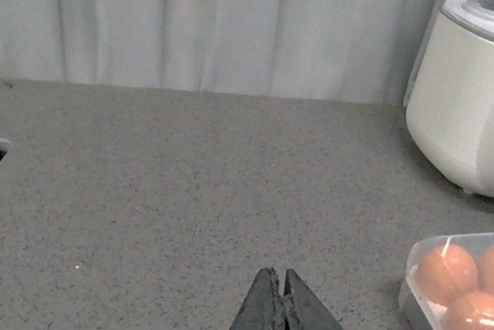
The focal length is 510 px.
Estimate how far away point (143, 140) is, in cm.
61.2
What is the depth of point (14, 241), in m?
0.438
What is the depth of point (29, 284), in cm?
39.7
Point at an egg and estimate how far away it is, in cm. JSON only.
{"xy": [446, 273], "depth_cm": 36.1}
